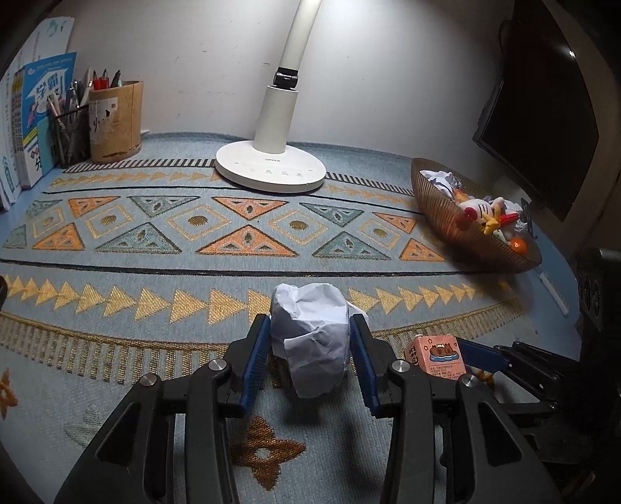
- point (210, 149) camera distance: 33 centimetres
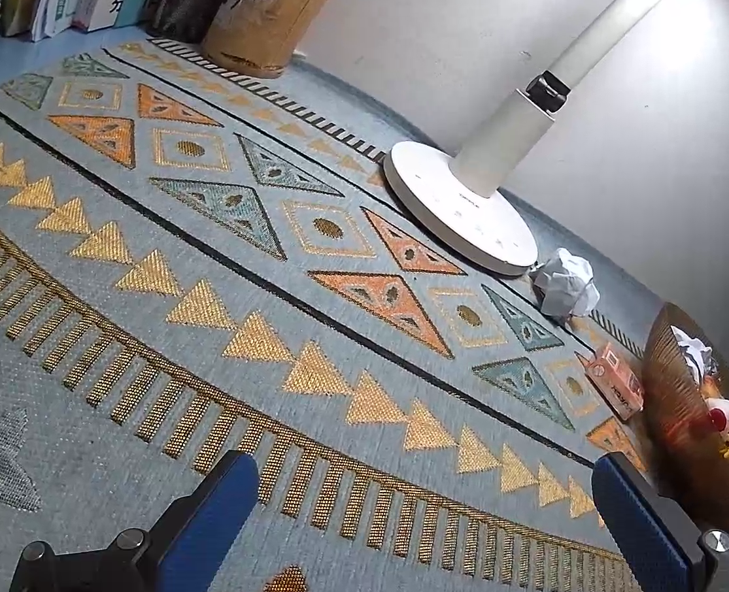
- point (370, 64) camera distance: 38 centimetres
